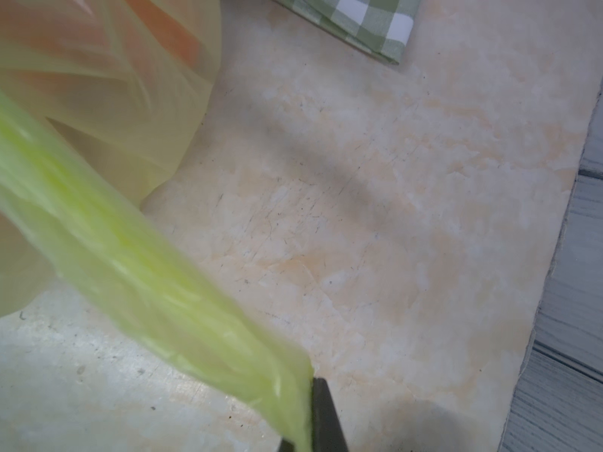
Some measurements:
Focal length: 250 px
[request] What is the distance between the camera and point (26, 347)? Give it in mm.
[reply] About 181 millimetres from the camera.
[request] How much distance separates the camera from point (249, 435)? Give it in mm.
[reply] Looks like 195 millimetres.
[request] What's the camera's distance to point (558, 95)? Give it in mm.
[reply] It's roughly 270 millimetres from the lens.
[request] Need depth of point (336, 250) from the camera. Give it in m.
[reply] 0.221 metres.
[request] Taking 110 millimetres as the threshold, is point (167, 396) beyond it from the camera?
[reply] Yes.
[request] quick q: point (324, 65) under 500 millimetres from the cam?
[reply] Yes.
